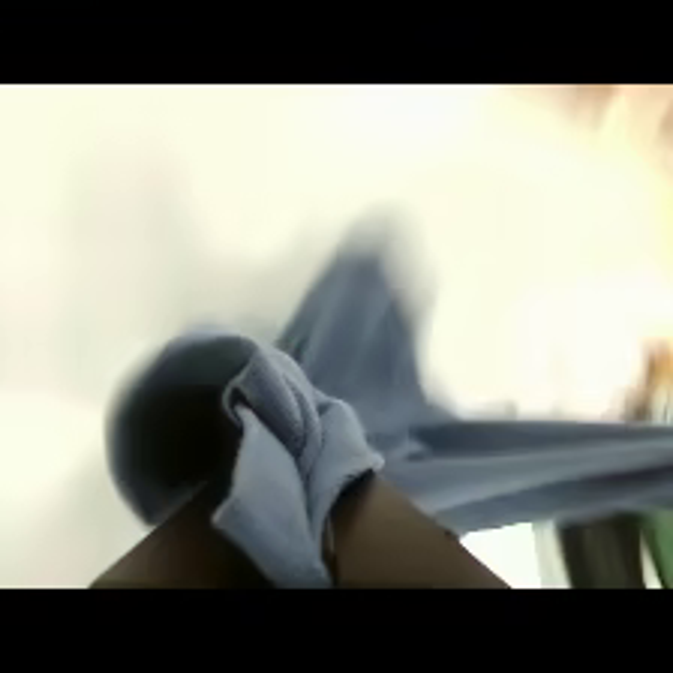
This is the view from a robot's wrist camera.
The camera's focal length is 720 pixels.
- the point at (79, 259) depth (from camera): 42cm
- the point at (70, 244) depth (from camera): 42cm
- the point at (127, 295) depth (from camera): 45cm
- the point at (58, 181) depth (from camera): 41cm
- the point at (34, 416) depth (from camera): 40cm
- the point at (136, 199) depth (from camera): 45cm
